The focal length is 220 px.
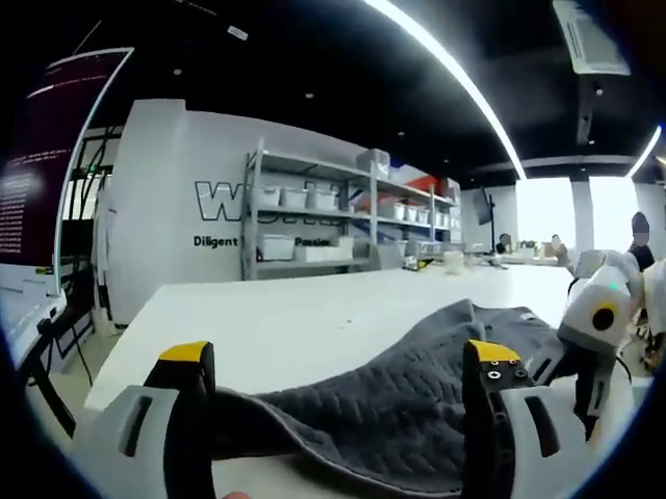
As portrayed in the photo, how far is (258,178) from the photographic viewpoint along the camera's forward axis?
1.912m

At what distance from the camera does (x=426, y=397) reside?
0.544ft

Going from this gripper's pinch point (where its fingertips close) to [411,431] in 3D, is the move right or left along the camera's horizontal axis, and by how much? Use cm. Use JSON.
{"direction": "right", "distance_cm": 6.8}

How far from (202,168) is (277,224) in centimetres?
117.8

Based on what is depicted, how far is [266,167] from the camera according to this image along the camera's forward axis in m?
2.430

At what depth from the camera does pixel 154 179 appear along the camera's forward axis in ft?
5.593

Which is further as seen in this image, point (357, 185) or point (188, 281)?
point (357, 185)

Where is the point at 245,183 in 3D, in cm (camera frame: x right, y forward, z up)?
(-109.8, 240.1, 77.5)

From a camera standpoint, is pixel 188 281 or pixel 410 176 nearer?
pixel 188 281

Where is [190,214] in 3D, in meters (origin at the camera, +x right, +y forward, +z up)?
(-1.630, 2.059, 0.377)

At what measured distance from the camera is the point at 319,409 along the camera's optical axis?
147mm

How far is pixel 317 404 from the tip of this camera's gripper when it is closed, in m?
0.085

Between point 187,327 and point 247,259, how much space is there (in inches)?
82.05

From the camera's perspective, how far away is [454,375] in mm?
202

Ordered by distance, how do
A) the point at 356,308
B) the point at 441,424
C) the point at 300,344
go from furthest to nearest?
the point at 356,308 → the point at 300,344 → the point at 441,424

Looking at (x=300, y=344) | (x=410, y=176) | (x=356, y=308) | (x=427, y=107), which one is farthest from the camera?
(x=410, y=176)

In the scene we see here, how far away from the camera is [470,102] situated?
2082 millimetres

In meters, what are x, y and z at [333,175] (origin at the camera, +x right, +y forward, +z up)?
(-0.048, 2.841, 0.977)

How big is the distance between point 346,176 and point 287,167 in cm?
81.1

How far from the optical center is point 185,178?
1977 mm

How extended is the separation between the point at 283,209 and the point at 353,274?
1.320 metres

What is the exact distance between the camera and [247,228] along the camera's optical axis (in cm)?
241.1

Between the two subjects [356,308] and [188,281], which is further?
[188,281]

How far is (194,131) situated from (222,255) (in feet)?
5.119

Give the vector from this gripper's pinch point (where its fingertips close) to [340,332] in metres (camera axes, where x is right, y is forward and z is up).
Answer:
(0.010, 0.288, -0.114)

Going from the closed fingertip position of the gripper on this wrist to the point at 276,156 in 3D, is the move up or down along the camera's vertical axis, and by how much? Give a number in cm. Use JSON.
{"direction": "up", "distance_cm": 99.5}

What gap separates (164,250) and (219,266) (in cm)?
68.9
